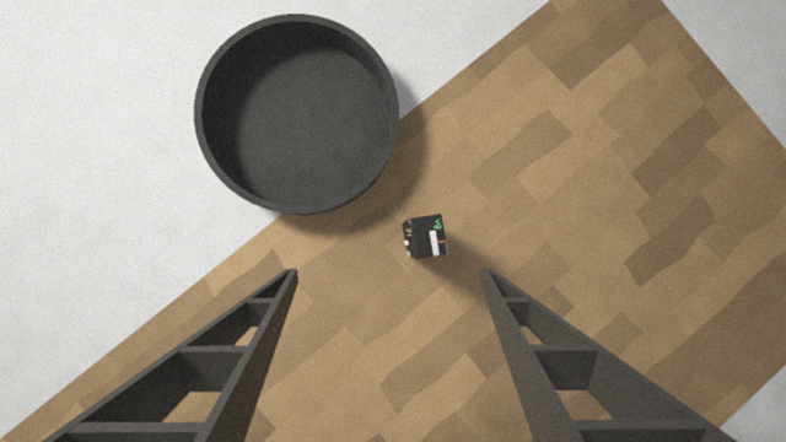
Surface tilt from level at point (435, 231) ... 0 deg
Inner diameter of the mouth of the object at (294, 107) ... 10.4 cm
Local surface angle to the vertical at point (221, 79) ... 2 deg
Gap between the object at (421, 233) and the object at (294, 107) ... 2.8 cm
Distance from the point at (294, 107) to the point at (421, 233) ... 11.7 cm
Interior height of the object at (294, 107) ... 2.2 cm
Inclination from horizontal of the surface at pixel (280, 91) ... 0 deg
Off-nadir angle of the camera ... 4 deg
